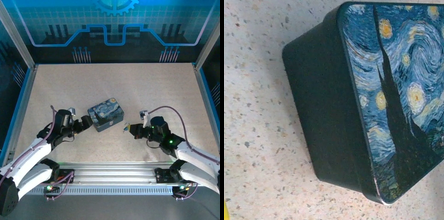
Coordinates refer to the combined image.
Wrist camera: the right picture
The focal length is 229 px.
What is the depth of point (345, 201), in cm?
22.3
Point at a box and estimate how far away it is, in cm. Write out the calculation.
Location: (383, 97)
Opposite edges: (369, 2), (395, 199)
Span in the image = sqrt((395 - 369)^2 + (199 - 2)^2) = 199 px
Real span: about 12.7 cm
Distance from the camera = focal length * real span / span in the image = 229 * 12.7 / 199 = 14.6 cm
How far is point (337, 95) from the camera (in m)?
0.14
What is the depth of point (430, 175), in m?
0.32
